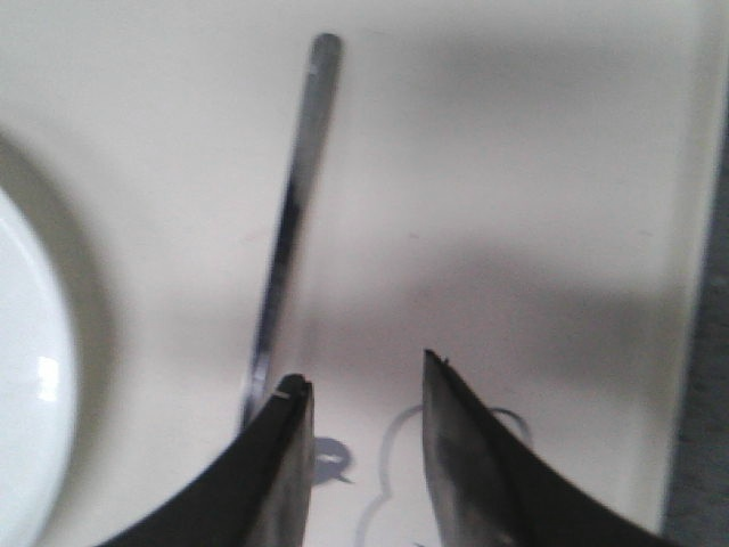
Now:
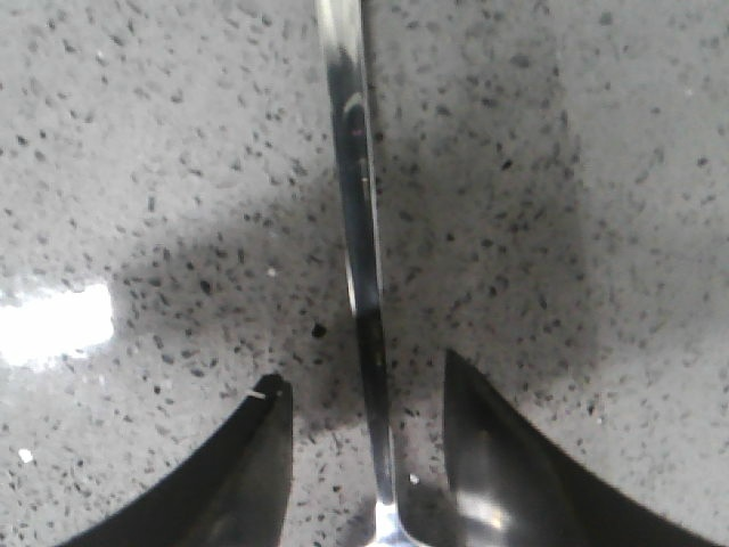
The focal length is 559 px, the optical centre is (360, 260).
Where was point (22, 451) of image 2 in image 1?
out of view
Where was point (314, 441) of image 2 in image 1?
out of view
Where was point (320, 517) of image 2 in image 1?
out of view
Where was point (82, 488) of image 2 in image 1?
out of view
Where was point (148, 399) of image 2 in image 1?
out of view
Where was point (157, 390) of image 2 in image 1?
out of view
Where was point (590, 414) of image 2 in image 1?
out of view
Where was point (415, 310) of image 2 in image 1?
out of view
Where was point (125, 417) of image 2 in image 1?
out of view
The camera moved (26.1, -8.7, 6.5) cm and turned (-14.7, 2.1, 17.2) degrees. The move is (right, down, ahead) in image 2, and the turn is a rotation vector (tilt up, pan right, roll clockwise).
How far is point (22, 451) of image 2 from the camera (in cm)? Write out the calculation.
Same point in image 1: out of view, so can't triangulate
Depth ≈ 13.0 cm
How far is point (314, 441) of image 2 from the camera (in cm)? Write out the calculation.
Same point in image 1: out of view, so can't triangulate
Depth ≈ 13.6 cm
